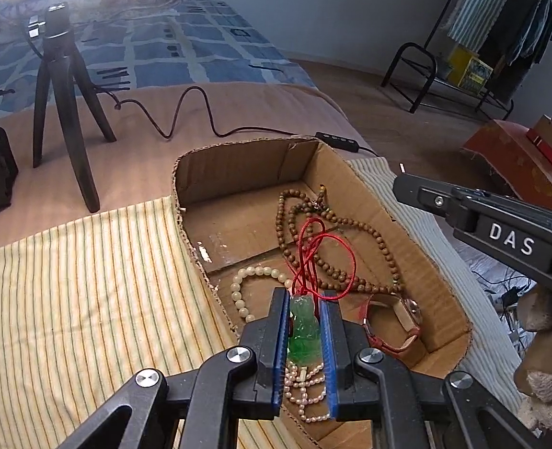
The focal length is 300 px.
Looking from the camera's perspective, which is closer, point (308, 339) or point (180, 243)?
point (308, 339)

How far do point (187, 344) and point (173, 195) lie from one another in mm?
113

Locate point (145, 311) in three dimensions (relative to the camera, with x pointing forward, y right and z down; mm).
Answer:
(213, -105, 69)

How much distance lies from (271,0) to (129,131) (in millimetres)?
1429

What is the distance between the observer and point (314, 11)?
138.7 cm

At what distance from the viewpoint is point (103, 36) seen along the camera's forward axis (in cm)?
58.6

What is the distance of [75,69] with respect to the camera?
208mm

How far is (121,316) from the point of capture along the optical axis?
0.20 meters

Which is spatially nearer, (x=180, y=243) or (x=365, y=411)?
(x=365, y=411)

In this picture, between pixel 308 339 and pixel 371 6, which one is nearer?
pixel 308 339

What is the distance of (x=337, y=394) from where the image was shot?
6.7cm

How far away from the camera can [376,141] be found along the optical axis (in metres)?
1.20

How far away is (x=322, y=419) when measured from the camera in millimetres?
183

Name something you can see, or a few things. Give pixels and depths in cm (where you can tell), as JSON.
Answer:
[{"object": "red cord", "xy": [318, 252]}, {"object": "brown bead necklace", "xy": [350, 228]}, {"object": "green jade pendant", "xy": [304, 333], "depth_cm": 11.8}, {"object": "red-strapped watch", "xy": [390, 319], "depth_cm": 25.3}, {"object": "striped cloth", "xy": [62, 304], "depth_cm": 19.2}, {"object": "cardboard box", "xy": [415, 265], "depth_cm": 25.0}]

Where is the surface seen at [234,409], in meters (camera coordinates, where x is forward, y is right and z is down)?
(0.065, -0.012, 0.047)

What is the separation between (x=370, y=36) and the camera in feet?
5.32

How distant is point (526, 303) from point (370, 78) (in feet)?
6.64
